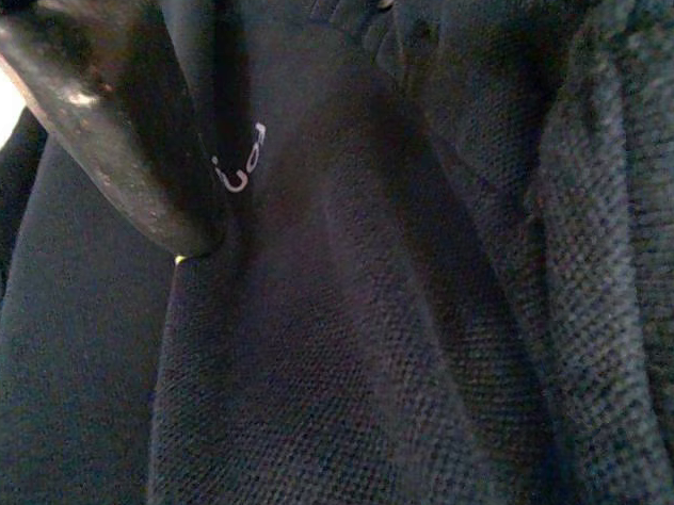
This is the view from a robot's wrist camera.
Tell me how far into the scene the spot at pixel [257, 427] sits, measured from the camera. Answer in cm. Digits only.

6.8

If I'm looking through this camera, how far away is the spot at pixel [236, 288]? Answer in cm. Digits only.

9.4

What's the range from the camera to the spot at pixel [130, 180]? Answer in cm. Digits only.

6.5

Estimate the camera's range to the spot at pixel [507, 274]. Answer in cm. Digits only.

6.1

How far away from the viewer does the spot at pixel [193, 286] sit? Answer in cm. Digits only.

9.1

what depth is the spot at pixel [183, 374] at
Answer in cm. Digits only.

7.7

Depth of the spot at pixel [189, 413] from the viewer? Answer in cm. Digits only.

7.2

